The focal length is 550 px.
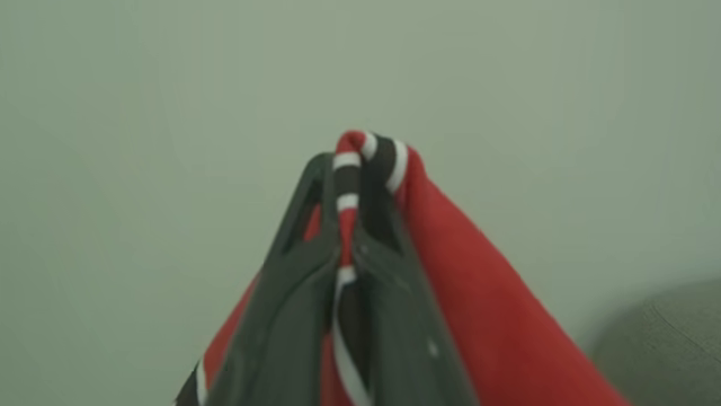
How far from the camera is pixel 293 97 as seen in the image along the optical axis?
19.65 inches

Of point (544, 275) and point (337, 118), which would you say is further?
point (544, 275)

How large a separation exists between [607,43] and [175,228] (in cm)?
48.8

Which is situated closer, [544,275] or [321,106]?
[321,106]

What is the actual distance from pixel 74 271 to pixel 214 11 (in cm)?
26.9

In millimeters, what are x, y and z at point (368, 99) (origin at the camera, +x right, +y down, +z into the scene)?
(9, -101, 522)

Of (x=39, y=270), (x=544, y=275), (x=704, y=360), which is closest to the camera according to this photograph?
(x=39, y=270)

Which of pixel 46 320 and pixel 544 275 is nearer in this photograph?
pixel 46 320

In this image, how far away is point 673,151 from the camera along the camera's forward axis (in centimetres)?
65.7

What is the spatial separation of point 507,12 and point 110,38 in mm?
373

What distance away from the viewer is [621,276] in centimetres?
70.5

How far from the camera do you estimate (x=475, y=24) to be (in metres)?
0.53

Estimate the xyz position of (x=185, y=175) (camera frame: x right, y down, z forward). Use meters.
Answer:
(-0.160, -0.026, 0.494)

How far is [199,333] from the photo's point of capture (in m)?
0.55

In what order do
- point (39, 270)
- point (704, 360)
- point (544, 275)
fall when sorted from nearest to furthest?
point (39, 270)
point (704, 360)
point (544, 275)

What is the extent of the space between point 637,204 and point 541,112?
0.627 feet

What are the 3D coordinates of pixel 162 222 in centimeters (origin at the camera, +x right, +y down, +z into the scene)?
(-18.4, 1.8, 50.3)

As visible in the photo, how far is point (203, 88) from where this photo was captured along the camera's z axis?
18.56 inches

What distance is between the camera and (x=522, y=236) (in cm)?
63.5

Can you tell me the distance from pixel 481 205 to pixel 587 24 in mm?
222

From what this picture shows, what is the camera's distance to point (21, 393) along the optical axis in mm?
519

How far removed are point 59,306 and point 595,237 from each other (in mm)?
589

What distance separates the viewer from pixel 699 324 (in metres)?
0.62
